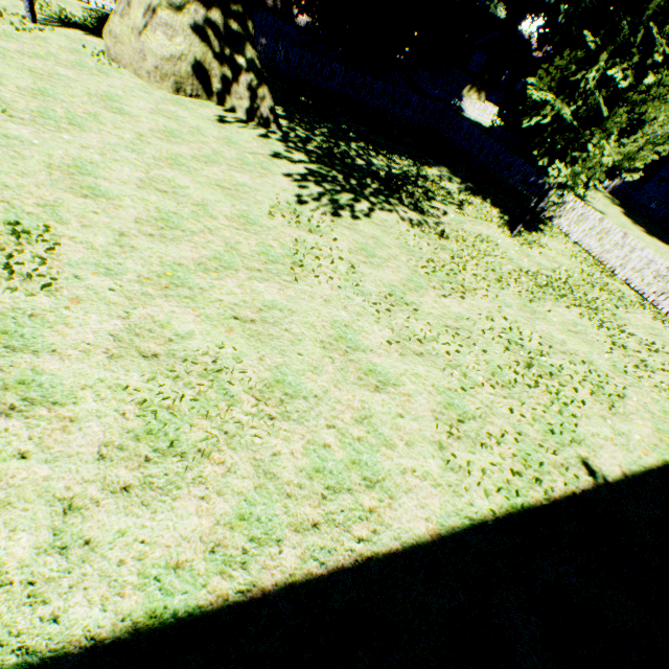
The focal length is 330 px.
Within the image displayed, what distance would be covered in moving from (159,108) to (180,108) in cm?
70

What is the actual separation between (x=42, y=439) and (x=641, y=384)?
35.1 feet

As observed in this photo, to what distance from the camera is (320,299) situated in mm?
5762

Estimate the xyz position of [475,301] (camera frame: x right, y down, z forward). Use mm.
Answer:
(3213, -753, 7645)

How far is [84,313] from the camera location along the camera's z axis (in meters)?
4.04

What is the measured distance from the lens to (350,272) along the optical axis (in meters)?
6.68

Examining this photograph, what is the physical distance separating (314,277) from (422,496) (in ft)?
12.9

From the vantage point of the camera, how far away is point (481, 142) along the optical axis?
1858cm

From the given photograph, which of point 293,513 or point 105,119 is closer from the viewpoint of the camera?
point 293,513

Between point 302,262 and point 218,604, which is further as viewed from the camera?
point 302,262

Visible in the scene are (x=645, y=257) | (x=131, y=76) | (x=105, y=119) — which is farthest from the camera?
(x=645, y=257)

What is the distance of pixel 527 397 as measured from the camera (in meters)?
5.87

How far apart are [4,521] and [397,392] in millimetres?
4221

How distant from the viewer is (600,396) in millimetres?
6695

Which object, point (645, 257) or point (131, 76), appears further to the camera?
point (645, 257)

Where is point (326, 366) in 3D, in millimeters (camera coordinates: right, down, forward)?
(-112, 455, 4770)

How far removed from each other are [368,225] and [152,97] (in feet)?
23.3

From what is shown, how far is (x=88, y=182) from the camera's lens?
5801 mm

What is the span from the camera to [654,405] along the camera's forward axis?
720cm

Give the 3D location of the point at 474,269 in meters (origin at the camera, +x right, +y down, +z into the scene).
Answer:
(3.70, -1.73, 8.86)

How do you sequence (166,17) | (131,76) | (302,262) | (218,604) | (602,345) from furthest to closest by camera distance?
(131,76)
(166,17)
(602,345)
(302,262)
(218,604)

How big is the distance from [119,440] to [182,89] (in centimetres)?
1112

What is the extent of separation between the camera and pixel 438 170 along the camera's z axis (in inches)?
637
